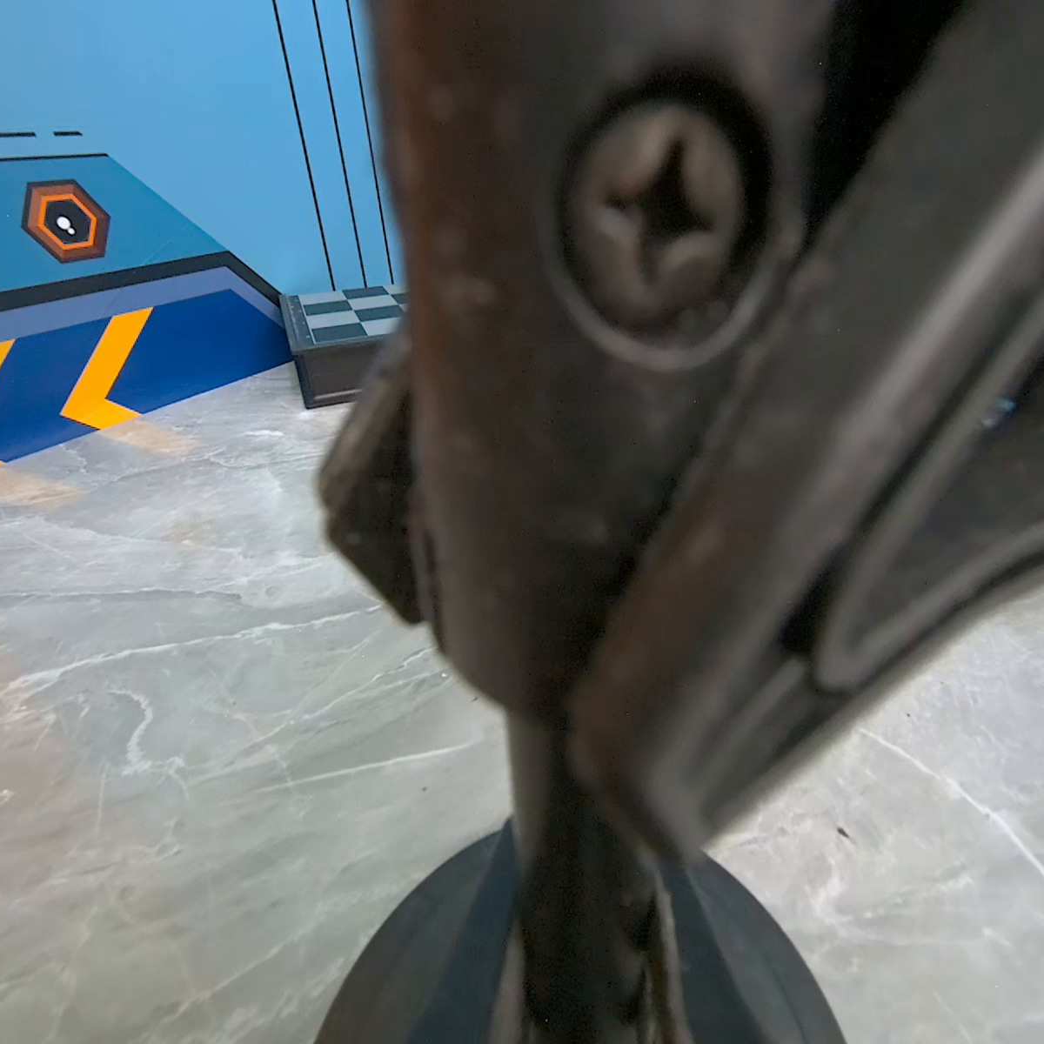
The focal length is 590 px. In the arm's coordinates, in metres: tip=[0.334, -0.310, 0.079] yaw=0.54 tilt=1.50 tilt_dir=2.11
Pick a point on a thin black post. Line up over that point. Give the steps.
Thin black post: pixel (565, 814)
Where the gripper would land: (586, 1035)
Gap right in the image: about -0.002 m
Gap up in the image: about -0.019 m, after correcting for the viewing angle (in raw pixels, the point is above the landing spot)
Image right, in the arm's axes = (cos(yaw), sin(yaw)) = (cos(0.54), sin(0.54)) = (0.858, 0.514)
Image up, in the arm's axes = (-sin(yaw), cos(yaw)) = (-0.514, 0.858)
Move = gap right * image right + gap up * image up = -0.002 * (0.858, 0.514) + (-0.019) * (-0.514, 0.858) = (0.008, -0.017) m
New position = tip + move = (0.334, -0.310) + (0.008, -0.017) = (0.342, -0.327) m
Length of the move = sqrt(0.008^2 + (-0.017)^2) = 0.019 m
Already lined up (within 0.02 m)? 0.019 < 0.02, so yes
